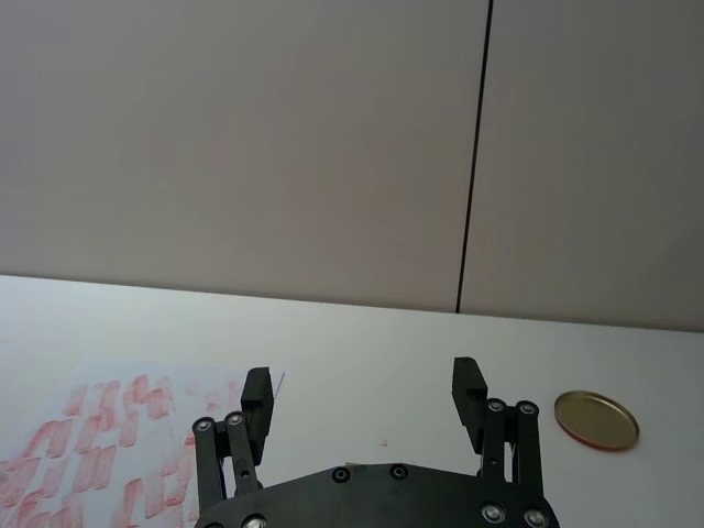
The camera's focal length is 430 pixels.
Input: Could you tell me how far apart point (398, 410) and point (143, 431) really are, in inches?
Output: Just about 8.9 in.
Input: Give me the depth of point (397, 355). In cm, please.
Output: It's about 46.5 cm away.
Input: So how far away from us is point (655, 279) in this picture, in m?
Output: Its depth is about 0.487 m.
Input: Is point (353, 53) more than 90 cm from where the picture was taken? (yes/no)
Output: no
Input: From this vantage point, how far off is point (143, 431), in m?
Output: Around 0.373 m.
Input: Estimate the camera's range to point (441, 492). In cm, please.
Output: Somewhere near 10.3 cm.
